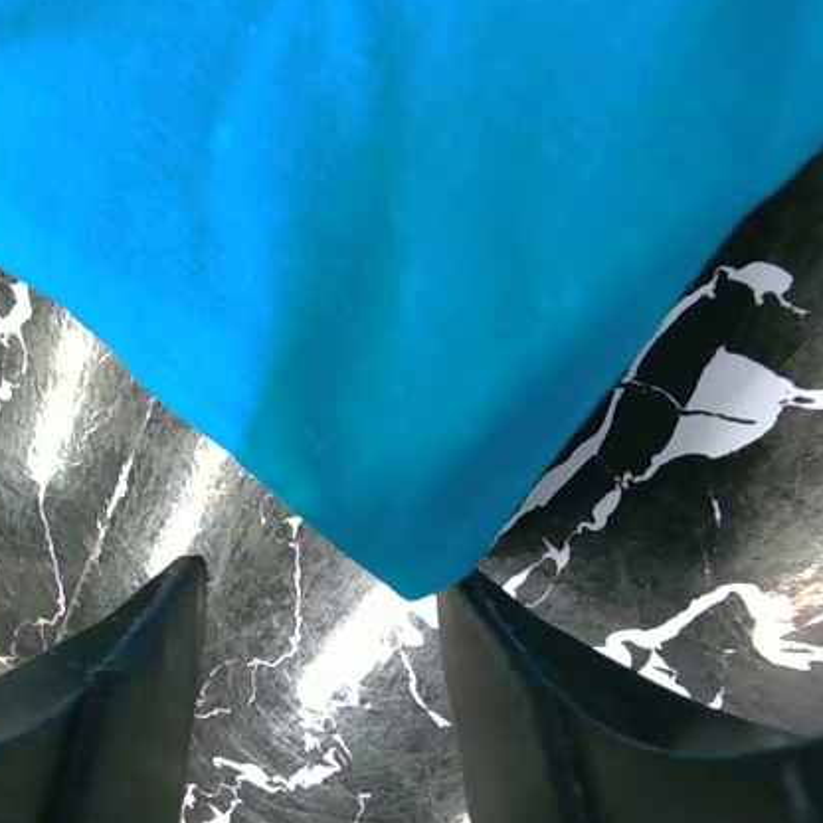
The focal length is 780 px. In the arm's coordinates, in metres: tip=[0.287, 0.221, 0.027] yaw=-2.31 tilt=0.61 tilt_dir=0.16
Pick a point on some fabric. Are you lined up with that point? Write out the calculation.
Fabric: pixel (380, 228)
Where the gripper would land if lowered straight down: (366, 523)
Error right in the image ≈ 0.013 m
Error up in the image ≈ 0.067 m
Image right, in the arm's axes = (cos(yaw), sin(yaw)) = (cos(-2.31), sin(-2.31)) = (-0.674, -0.739)
Image up, in the arm's axes = (-sin(yaw), cos(yaw)) = (0.739, -0.674)
Move = error right × image right + error up × image up = 0.013 × (-0.674, -0.739) + 0.067 × (0.739, -0.674) = (0.041, -0.055) m
New position = tip + move = (0.287, 0.221) + (0.041, -0.055) = (0.328, 0.166) m
Length of the move = √(0.041² + (-0.055)²) = 0.069 m
Lined up (within 0.02 m)? 0.069 ≥ 0.02, so no
